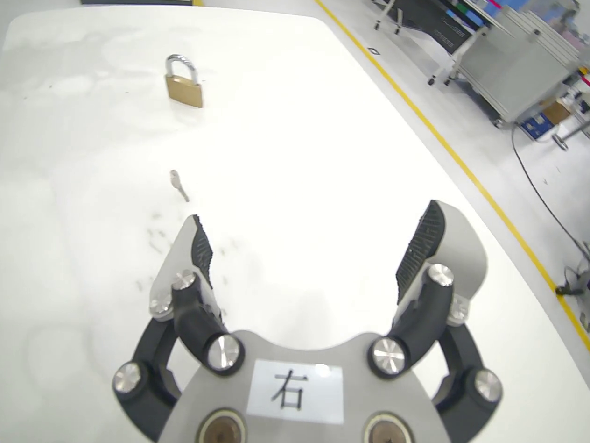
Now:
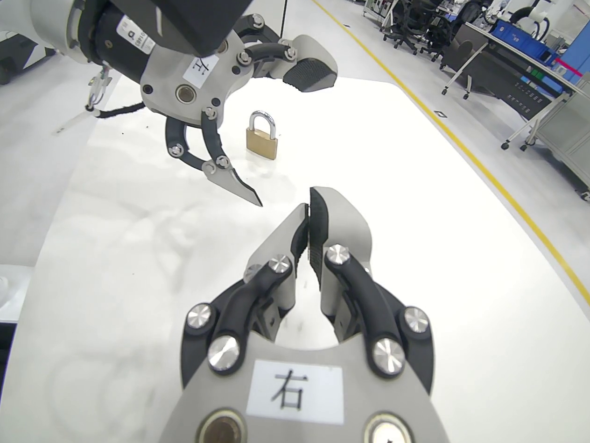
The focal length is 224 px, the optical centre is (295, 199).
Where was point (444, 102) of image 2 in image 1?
[376, 37]
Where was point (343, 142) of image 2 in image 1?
[272, 84]
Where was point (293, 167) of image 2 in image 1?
[223, 114]
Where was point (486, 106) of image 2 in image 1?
[415, 41]
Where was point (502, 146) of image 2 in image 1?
[429, 82]
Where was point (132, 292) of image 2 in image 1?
[80, 257]
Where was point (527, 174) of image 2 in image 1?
[448, 106]
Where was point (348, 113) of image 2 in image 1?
[274, 52]
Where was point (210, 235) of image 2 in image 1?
[147, 191]
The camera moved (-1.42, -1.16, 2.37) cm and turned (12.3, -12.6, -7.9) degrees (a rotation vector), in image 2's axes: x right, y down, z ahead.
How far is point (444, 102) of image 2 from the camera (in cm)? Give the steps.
Same point in image 1: (376, 37)
Lens distortion: small
With the camera's turn undone = (376, 37) rotated by (-12.3, 12.6, 7.9) degrees = (442, 103)
Parallax in x = 442 − 444 = -2 px, too small to triangulate
Depth by eye ≈ 240.1 cm
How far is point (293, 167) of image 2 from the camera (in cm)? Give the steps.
Same point in image 1: (223, 114)
Lens distortion: small
With the camera's turn undone = (223, 114) rotated by (-12.3, 12.6, 7.9) degrees = (285, 163)
Parallax in x = 285 − 293 = -8 px, too small to triangulate
Depth by eye ≈ 31.2 cm
